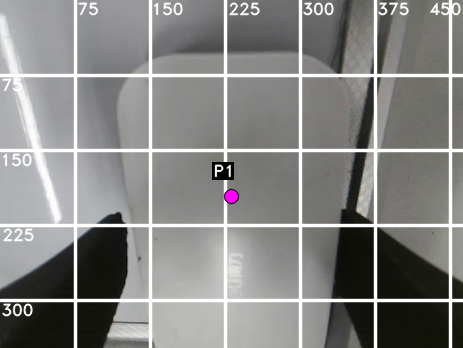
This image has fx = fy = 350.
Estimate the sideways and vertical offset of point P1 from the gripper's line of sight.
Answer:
The move is 0.1 cm to the right and 2.1 cm up.
